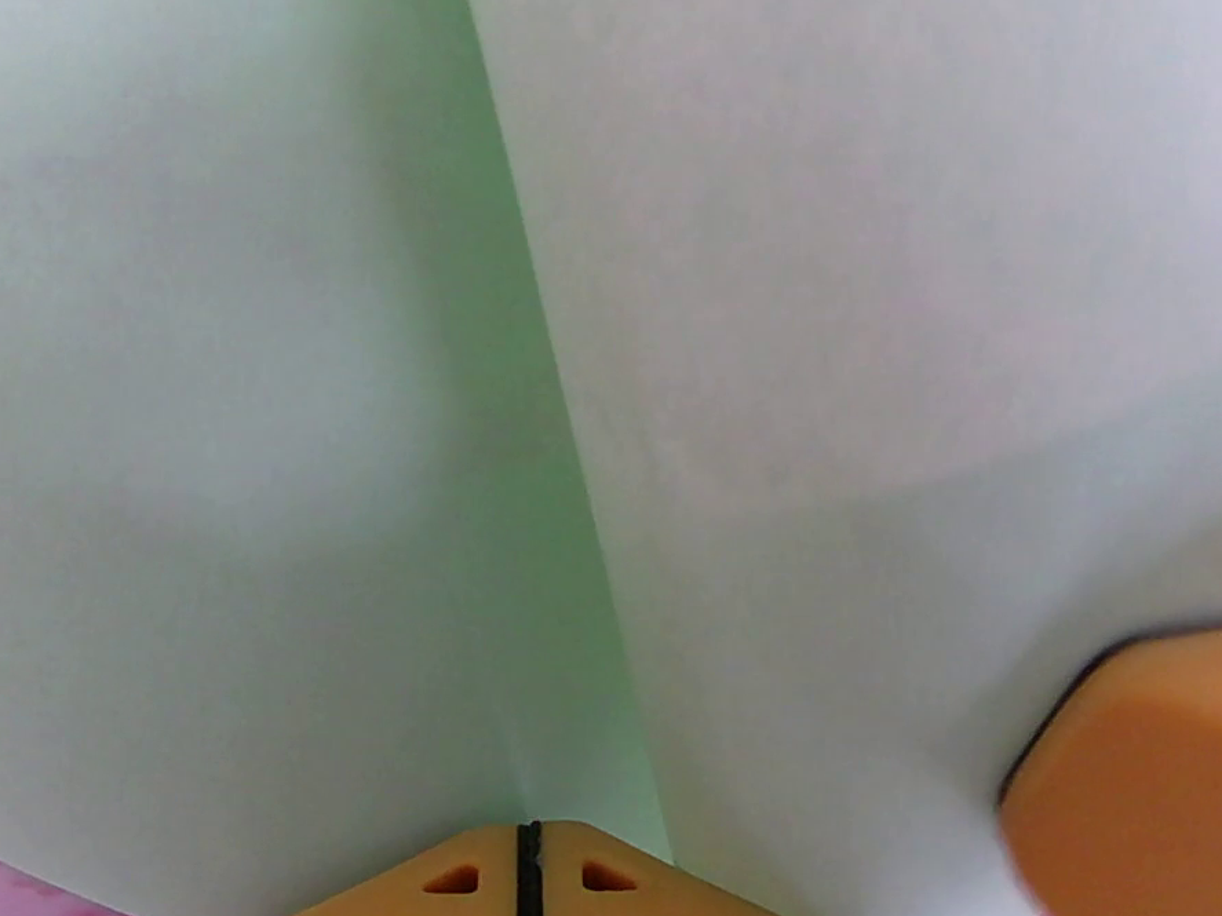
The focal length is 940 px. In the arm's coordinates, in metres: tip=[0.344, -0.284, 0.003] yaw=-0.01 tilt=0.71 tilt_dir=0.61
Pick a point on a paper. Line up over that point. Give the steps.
Paper: at (124, 477)
Going straight down, the gripper lands at: (474, 831)
Offset right in the picture ≈ -0.032 m
Offset up in the picture ≈ 0.042 m
Picture right, in the arm's axes = (cos(yaw), sin(yaw)) = (cos(-0.01), sin(-0.01)) = (1.000, -0.010)
Picture up, in the arm's axes = (-sin(yaw), cos(yaw)) = (0.010, 1.000)
Move = offset right × picture right + offset up × picture up = -0.032 × (1.000, -0.010) + 0.042 × (0.010, 1.000) = (-0.032, 0.042) m
Target = tip + move = (0.344, -0.284) + (-0.032, 0.042) = (0.312, -0.242) m
Distance to move = √((-0.032)² + 0.042²) = 0.053 m
Lined up to begin with (within 0.02 m)? 0.053 ≥ 0.02, so no
